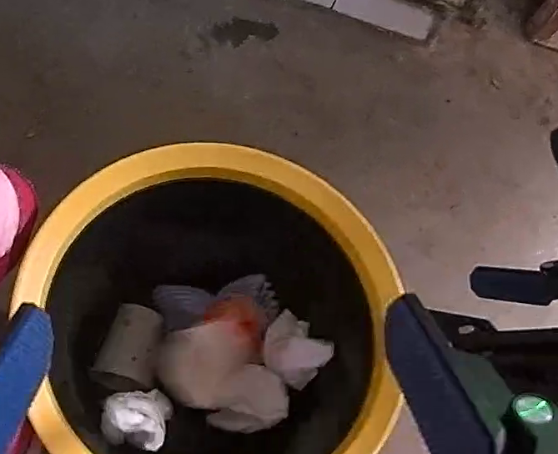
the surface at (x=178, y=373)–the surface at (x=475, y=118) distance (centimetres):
68.5
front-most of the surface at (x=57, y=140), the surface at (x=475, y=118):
surface at (x=57, y=140)
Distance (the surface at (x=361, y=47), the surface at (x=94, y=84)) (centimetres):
45.3
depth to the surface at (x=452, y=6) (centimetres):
75.7
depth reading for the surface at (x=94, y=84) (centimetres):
66.9
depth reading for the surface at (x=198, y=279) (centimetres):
49.5
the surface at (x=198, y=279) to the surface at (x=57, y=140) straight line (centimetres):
29.7
